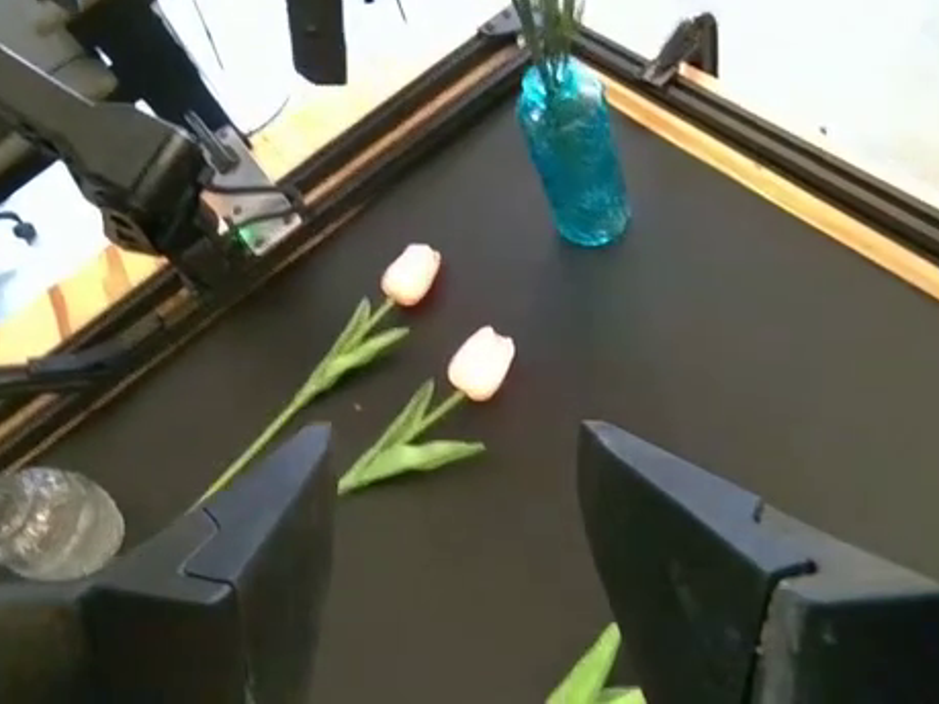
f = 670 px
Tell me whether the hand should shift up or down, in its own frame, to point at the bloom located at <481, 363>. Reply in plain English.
In the end effector's frame, the vertical direction toward the bloom located at <481, 363> is down.
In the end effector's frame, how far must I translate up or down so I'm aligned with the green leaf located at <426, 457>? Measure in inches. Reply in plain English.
The TCP, moving up or down in the tool frame to center on the green leaf located at <426, 457>, needs to go 6.4in down.
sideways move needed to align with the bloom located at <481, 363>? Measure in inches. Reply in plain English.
Compared with the fingertips, the bloom located at <481, 363> sits off to the side by 1.4in right.
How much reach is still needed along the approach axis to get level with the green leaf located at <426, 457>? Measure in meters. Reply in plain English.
In the pointing direction, the distance still to close between the jaws and the green leaf located at <426, 457> is 0.270m.
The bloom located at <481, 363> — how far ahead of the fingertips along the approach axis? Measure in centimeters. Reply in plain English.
For the fingertips to be even with the bloom located at <481, 363>, the arm must advance 30.0cm.
